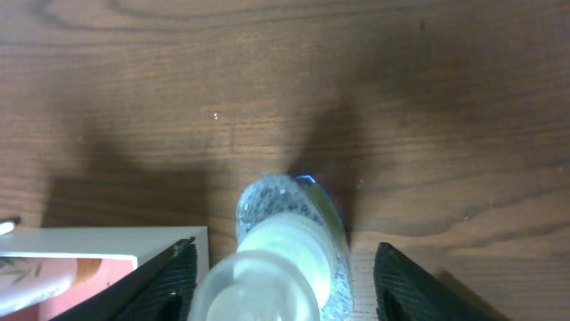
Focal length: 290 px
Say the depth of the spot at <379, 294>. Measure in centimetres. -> 9.1 centimetres.
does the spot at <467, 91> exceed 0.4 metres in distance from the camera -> No.
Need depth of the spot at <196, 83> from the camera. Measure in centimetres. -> 26.4 centimetres.
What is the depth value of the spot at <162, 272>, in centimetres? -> 7.1 centimetres.
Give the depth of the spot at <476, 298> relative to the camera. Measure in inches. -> 8.2 inches.
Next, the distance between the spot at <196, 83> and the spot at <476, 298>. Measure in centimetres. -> 28.4 centimetres.
